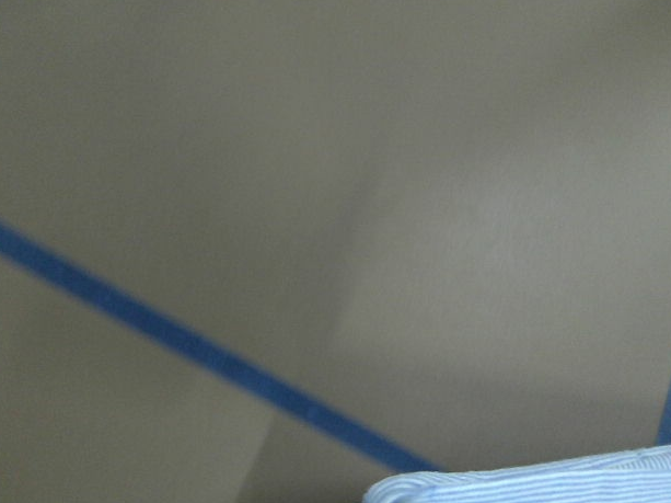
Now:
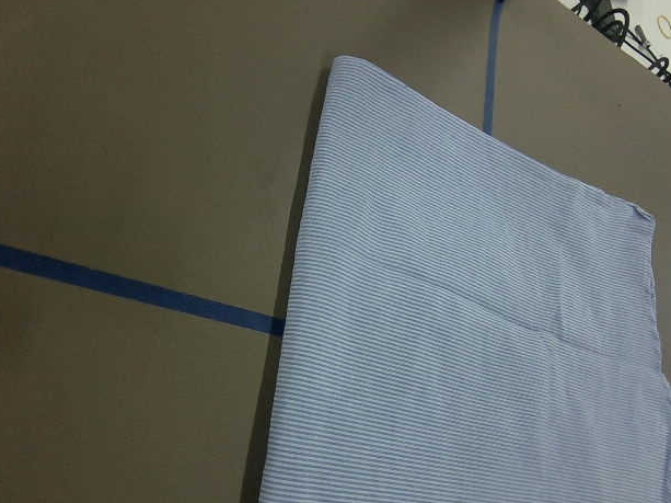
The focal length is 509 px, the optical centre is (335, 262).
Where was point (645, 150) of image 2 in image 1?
out of view
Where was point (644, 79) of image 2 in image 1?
out of view
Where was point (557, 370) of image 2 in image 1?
out of view
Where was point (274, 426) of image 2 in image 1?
out of view
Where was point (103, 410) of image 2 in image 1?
out of view
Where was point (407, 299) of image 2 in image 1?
out of view
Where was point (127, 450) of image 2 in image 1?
out of view
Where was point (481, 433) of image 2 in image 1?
out of view
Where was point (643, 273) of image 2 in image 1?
out of view
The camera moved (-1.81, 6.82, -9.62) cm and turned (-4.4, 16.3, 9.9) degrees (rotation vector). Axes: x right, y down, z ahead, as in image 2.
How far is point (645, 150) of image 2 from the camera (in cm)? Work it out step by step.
Match in image 1: out of view, so can't triangulate
Depth ~ 53.4 cm
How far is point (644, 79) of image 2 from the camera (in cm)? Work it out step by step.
Match in image 1: out of view, so can't triangulate
Depth ~ 56.7 cm
